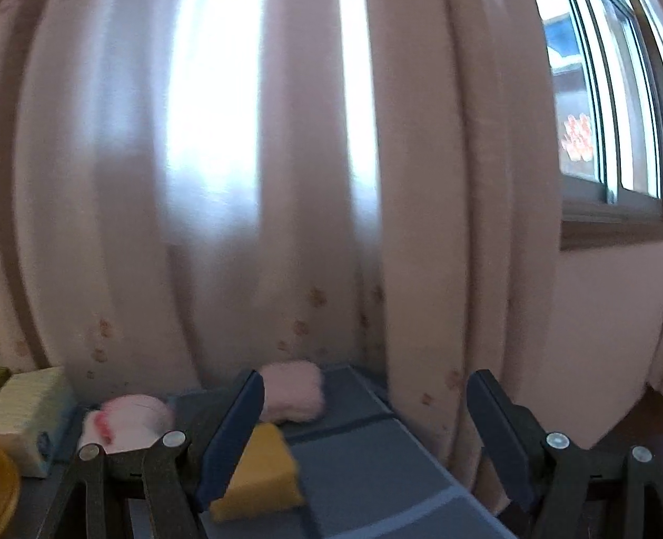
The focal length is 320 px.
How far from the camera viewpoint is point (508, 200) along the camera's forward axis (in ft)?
0.677

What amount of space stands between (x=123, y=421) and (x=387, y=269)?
0.246m

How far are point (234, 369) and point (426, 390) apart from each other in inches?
7.97

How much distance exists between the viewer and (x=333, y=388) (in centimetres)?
31.9

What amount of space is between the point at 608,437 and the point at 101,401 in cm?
126.8

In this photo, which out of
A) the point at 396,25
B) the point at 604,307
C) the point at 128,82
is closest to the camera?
the point at 396,25

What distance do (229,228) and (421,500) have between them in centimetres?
27.3

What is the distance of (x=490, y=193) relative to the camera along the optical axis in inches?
8.19

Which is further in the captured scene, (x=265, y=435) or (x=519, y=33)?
(x=519, y=33)

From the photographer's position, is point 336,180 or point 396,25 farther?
point 336,180

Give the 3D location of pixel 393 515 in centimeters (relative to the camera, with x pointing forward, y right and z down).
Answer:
(15.8, 3.5, 15.3)

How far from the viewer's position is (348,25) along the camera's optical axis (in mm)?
258

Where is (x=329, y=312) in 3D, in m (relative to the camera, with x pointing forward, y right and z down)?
(0.341, -0.002, 0.045)

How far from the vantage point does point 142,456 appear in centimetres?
6.4

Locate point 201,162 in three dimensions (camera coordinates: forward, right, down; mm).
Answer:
(274, -121, -99)

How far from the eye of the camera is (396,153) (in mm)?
228

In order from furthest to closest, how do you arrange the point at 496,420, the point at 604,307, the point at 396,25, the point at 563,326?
the point at 604,307 > the point at 563,326 > the point at 396,25 > the point at 496,420

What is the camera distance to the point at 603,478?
0.139 feet

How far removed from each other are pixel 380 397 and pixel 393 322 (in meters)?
0.087

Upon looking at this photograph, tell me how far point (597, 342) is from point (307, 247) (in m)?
0.616

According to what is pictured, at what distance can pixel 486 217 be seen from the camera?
0.699 feet

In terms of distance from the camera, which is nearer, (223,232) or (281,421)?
(281,421)

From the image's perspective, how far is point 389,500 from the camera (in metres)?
0.172
